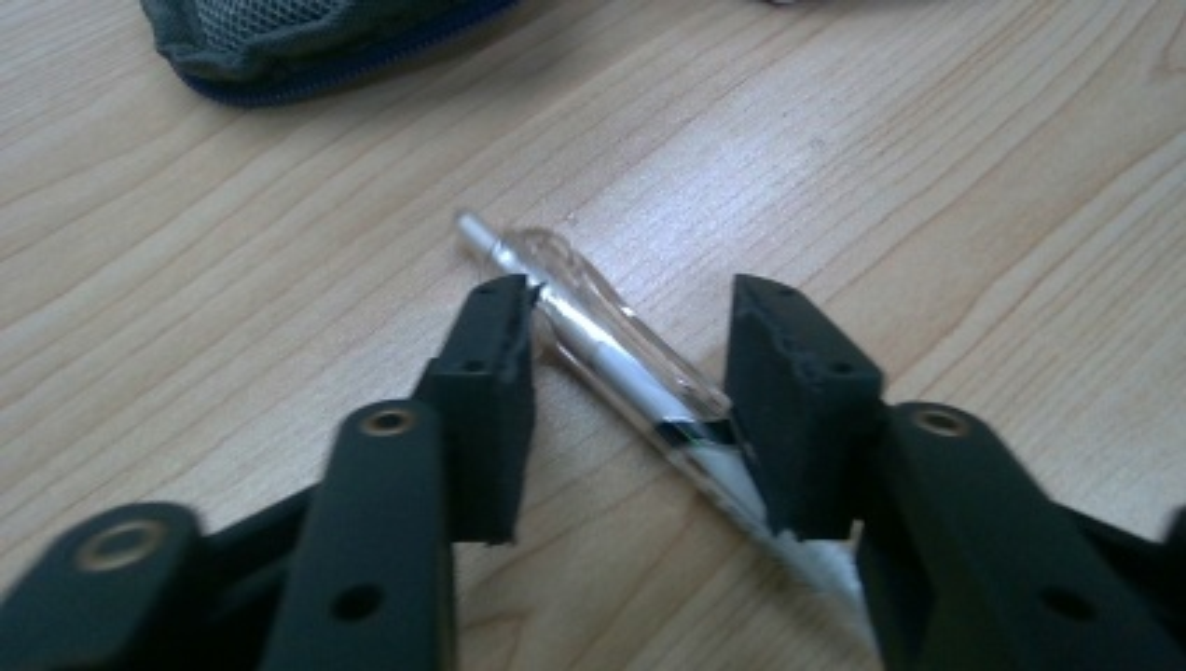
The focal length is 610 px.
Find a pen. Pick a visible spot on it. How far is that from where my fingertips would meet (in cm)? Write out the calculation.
Where the fingertips would meet: pixel (644, 376), depth ≈ 11.4 cm
Pen: pixel (653, 384), depth ≈ 10.3 cm
Forward = object depth − fingertip depth = 10.3 − 11.4 = -1.1 cm
Right of the fingertips ≈ 0.1 cm
Down from the fingertips ≈ 0.1 cm
Total distance = √(forward² + right² + down²) = √((-1.1)² + 0.1² + 0.1²) = 1.1 cm
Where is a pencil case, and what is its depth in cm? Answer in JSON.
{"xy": [261, 51], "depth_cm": 11.6}
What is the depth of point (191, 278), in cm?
11.7
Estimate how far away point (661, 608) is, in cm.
9.8
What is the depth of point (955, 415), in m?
0.07
